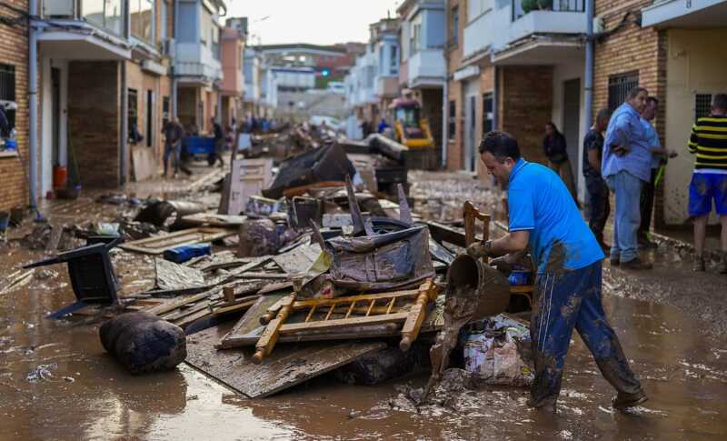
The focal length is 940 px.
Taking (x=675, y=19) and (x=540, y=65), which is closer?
(x=675, y=19)

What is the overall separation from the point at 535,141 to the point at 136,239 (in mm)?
12021

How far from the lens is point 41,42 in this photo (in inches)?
678

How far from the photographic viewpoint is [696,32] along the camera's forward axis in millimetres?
13148

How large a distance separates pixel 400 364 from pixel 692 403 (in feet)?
5.82

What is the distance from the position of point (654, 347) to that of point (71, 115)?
1786 cm

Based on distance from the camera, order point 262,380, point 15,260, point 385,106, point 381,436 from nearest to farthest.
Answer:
point 381,436 < point 262,380 < point 15,260 < point 385,106

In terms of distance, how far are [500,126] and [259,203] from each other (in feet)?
34.1

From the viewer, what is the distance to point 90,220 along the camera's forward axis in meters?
15.0

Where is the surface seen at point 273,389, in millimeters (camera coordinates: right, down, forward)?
(-536, 1012, 5613)

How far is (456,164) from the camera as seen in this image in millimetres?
31688

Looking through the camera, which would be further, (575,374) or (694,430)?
(575,374)

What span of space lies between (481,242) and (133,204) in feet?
42.4

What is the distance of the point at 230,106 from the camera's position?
5466 centimetres

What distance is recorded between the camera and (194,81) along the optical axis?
3484cm

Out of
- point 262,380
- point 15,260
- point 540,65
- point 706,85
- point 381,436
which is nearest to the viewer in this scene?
point 381,436

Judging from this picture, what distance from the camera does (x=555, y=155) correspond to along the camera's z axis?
17.3 meters

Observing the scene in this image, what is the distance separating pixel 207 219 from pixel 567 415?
335 inches

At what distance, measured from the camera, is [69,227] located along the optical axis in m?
12.3

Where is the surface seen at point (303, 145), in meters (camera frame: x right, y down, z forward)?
(-1.78, -2.25, 28.03)

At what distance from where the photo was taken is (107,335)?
6.47 metres

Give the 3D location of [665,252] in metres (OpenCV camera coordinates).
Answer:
(3.73, 0.39, 11.59)

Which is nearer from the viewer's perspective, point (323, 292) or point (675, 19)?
point (323, 292)
